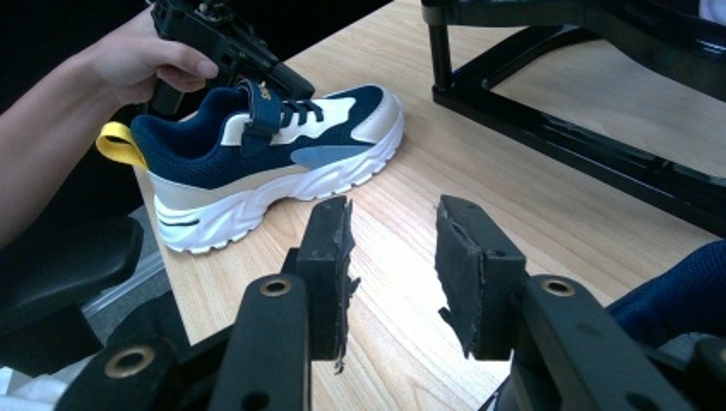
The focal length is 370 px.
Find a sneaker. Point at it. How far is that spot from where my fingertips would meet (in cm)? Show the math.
Where the fingertips would meet: at (391, 226), depth ≈ 11.2 cm
Sneaker: at (261, 149), depth ≈ 27.9 cm
Forward = object depth - fingertip depth = 27.9 - 11.2 = 16.7 cm
Right of the fingertips ≈ -8.5 cm
Down from the fingertips ≈ -4.8 cm
Total distance = √(forward² + right² + down²) = √(16.7² + (-8.5)² + (-4.8)²) = 19.3 cm
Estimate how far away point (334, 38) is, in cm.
52.9
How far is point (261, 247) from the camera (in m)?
0.292
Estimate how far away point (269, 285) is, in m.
0.071
